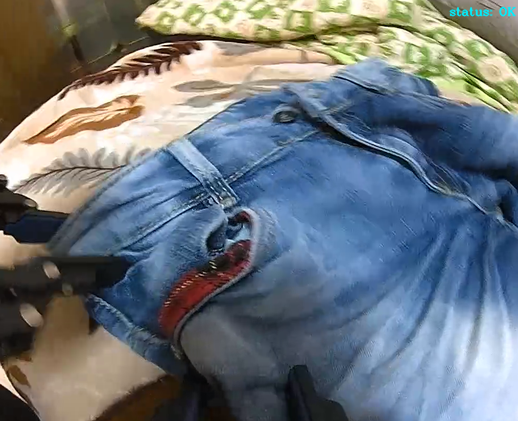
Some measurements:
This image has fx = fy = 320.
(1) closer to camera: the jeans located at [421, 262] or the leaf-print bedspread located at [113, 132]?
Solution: the jeans
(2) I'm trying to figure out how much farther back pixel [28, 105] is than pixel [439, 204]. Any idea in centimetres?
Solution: 53.2 cm
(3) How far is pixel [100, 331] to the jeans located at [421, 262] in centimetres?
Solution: 16.8 cm
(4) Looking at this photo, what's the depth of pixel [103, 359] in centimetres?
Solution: 13.6 cm
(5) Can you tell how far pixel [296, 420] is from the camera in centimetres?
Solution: 8.0 cm
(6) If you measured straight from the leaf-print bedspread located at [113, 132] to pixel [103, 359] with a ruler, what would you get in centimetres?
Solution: 24.3 cm
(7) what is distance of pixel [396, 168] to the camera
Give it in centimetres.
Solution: 17.9 cm
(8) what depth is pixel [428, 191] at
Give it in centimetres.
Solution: 16.9 cm
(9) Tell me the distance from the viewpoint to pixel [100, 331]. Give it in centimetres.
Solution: 14.6 cm
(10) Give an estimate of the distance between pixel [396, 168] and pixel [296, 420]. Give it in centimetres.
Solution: 15.1 cm
